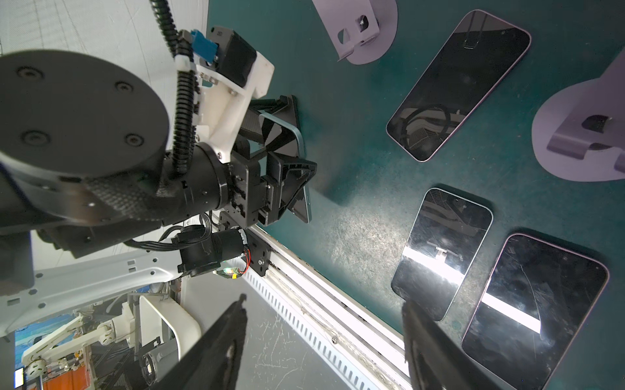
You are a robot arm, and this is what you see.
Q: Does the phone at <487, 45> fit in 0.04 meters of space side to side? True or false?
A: False.
